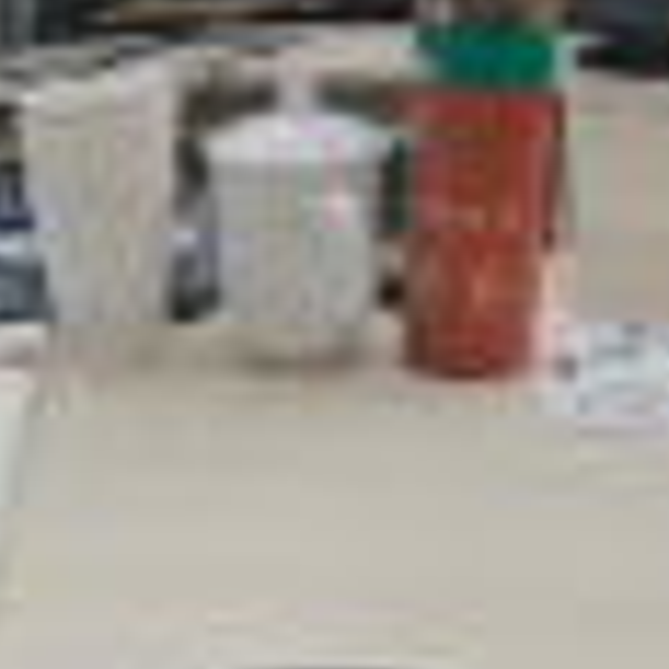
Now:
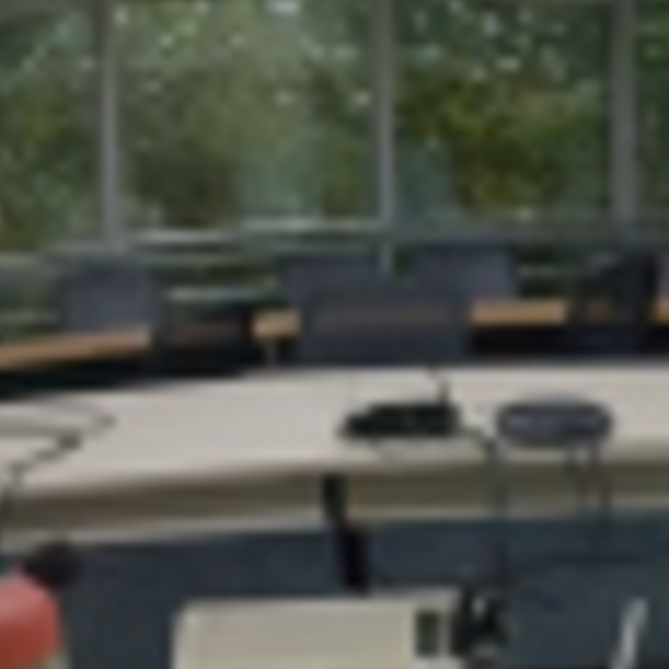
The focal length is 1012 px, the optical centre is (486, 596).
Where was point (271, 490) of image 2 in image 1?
hidden
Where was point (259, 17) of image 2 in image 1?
out of view
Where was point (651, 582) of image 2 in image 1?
out of view
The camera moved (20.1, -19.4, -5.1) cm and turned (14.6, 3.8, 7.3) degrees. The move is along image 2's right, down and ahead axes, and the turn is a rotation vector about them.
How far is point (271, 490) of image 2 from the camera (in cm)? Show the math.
Same point in image 1: hidden, so can't triangulate
Depth ≈ 165.3 cm
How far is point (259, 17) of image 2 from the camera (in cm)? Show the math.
Same point in image 1: out of view, so can't triangulate
Depth ≈ 451.8 cm
